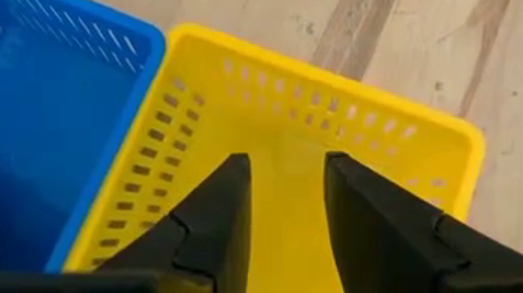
Prompt: Which way, right or left, should you tell someone standing in front of the camera and facing it to turn so the blue basket at (2,70) is straight ahead?
Response: right

Prompt: Moving the blue basket at (2,70) away from the photo's centre by pushing: which side is the pusher on, right or left?
Response: right

